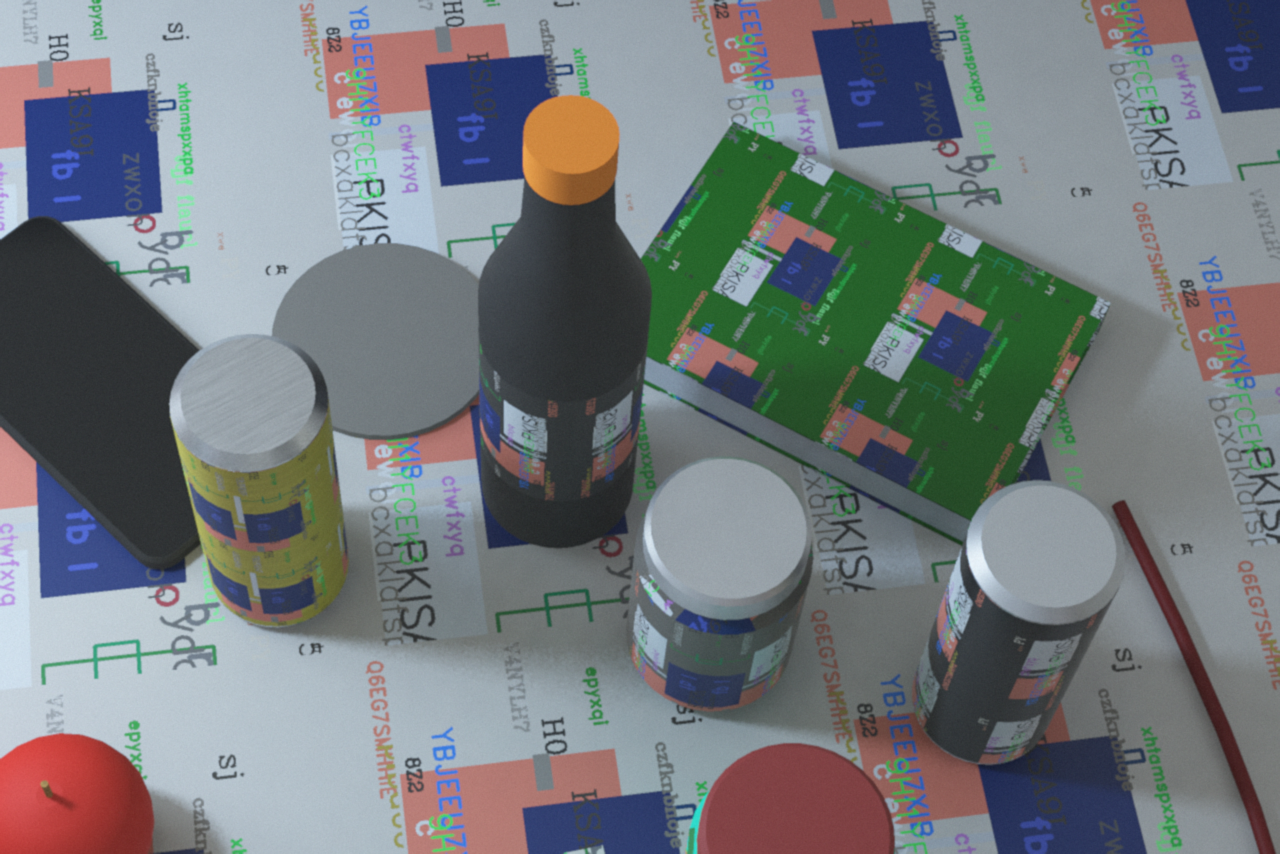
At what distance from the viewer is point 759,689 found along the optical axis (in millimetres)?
908

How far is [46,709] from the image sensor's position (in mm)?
907

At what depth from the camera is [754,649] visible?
0.87m

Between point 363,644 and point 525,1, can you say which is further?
point 525,1

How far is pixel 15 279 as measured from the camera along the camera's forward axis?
987mm

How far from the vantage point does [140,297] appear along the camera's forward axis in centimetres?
98.6

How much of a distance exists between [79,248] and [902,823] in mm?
402

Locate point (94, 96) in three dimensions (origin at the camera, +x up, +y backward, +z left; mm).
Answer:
(141, -1042, 232)

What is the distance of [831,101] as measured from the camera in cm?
106.0

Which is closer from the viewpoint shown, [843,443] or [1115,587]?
[1115,587]

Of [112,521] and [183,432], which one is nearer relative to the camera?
[183,432]

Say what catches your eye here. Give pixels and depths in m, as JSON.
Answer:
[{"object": "jar", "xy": [718, 583], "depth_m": 0.839}, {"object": "coaster", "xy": [387, 337], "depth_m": 0.987}]

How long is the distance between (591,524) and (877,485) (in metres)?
0.11

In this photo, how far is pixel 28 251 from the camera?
0.99 m

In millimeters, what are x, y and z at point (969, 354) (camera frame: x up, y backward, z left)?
(29, -974, -131)

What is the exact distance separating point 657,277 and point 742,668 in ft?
0.60

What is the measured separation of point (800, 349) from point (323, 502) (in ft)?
0.70

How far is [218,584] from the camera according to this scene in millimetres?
910
